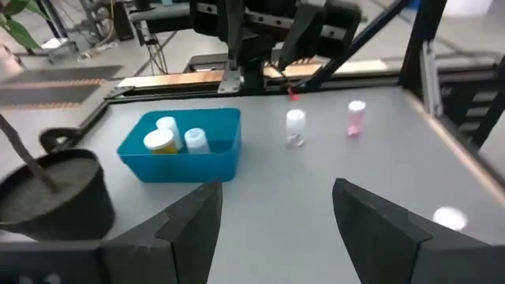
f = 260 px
To tow the potted plant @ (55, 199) over to the white cap @ (158, 139), which way should the robot drag it, right or left?
right

Would moving the gripper right in the camera's view bring it closer to the potted plant?
no

From the camera's view, to which side is the white cap @ (158, 139) displaced from the gripper, right or left?
left

